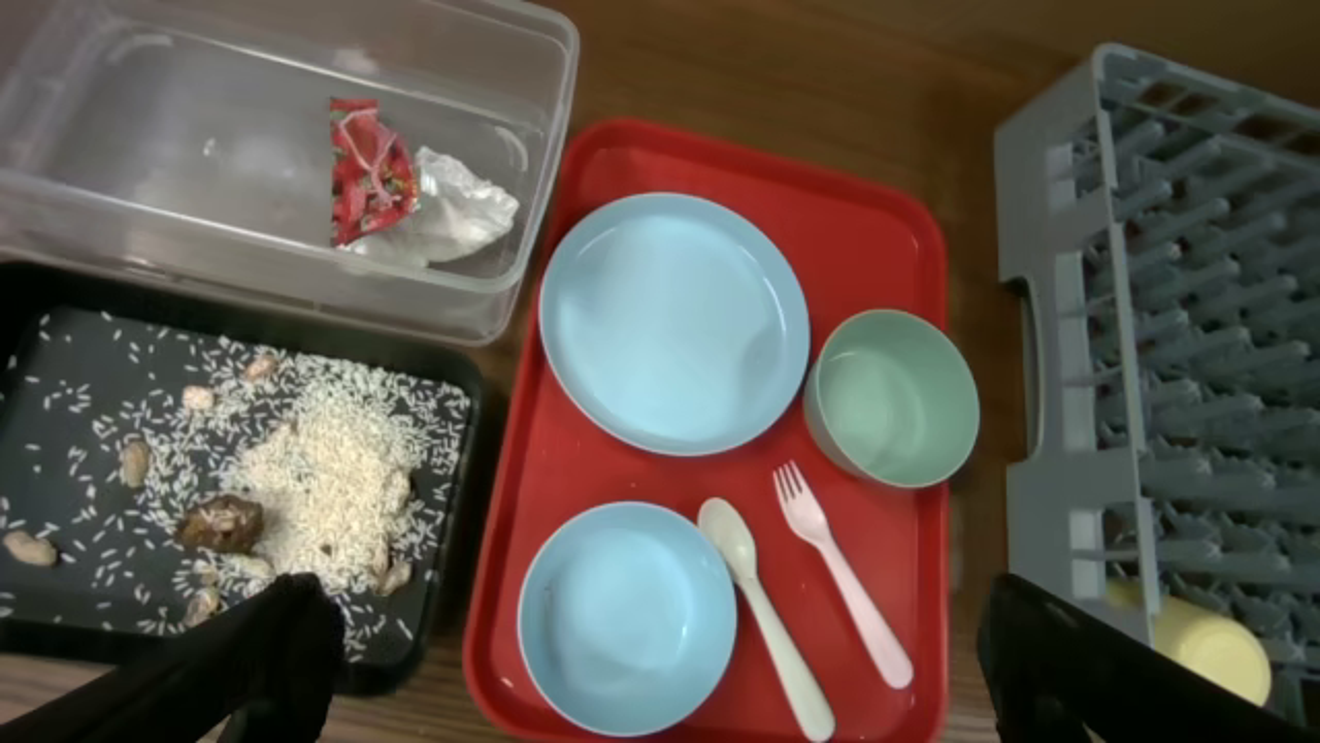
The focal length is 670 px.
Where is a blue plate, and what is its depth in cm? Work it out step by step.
Position in the image: (671, 320)
Endpoints: (539, 325), (809, 325)
Size in pixels = 809 - 539 = 270 px
True size ≈ 18.3 cm
Depth = focal length × true size / size in pixels = 670 × 18.3 / 270 = 45.4 cm
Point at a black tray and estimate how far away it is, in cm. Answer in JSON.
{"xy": [60, 353], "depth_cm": 37.2}
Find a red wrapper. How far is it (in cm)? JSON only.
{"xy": [372, 176], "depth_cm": 40.2}
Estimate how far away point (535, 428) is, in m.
0.421
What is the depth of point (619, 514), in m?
0.386
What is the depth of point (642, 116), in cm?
51.1
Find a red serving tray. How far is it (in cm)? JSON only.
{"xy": [920, 578], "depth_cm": 44.7}
